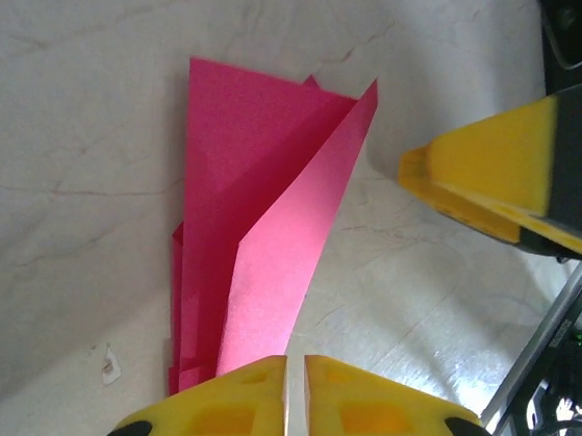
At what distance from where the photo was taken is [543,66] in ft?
1.162

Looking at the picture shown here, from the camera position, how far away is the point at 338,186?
0.512 ft

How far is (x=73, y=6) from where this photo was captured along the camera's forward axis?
116mm

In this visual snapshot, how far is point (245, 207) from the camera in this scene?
0.451 feet

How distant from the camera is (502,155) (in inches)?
4.84

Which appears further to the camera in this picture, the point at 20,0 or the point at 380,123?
the point at 380,123

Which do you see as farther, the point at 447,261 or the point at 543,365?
the point at 543,365

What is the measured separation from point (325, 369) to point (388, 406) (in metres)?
0.015

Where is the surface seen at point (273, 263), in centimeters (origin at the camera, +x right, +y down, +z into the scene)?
(-0.6, 1.6, 13.9)

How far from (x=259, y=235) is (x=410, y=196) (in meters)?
0.116

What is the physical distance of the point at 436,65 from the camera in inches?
9.47

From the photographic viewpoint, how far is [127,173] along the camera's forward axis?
0.409 ft

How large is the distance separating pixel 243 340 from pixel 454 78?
210 millimetres

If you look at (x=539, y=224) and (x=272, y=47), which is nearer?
(x=539, y=224)

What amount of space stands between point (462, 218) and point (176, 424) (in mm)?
159

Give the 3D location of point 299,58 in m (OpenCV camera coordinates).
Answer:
(0.004, -0.066, 0.171)

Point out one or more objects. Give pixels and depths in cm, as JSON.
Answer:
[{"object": "paper plane", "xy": [269, 242], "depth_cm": 13.6}]

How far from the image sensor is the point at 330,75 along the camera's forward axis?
18.2 centimetres
